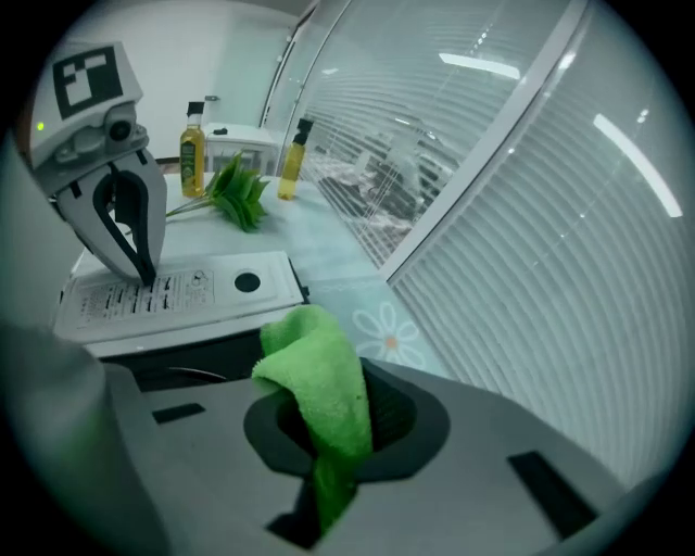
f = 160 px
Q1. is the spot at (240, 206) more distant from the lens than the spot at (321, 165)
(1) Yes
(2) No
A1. (2)

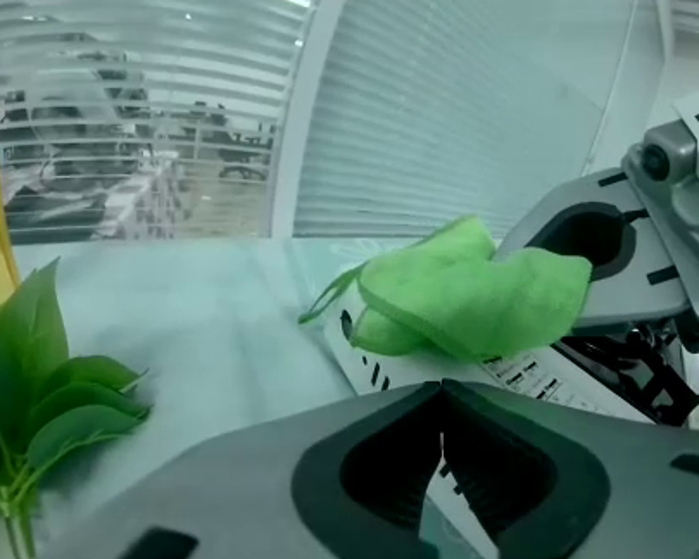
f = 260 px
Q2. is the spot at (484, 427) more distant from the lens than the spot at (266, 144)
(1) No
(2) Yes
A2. (1)

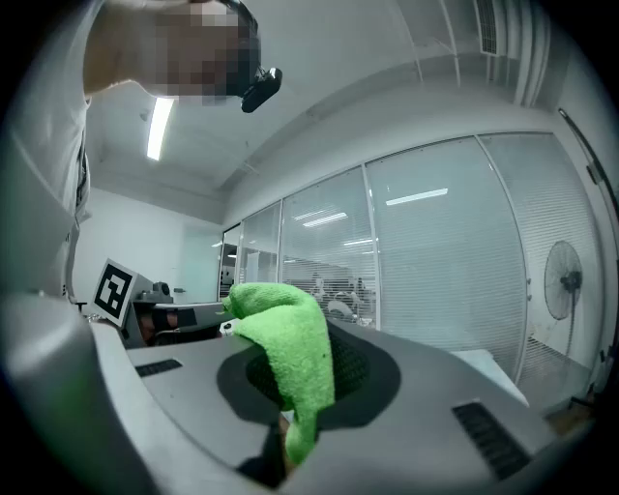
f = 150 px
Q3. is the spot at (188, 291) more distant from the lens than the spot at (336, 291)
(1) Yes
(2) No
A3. (1)

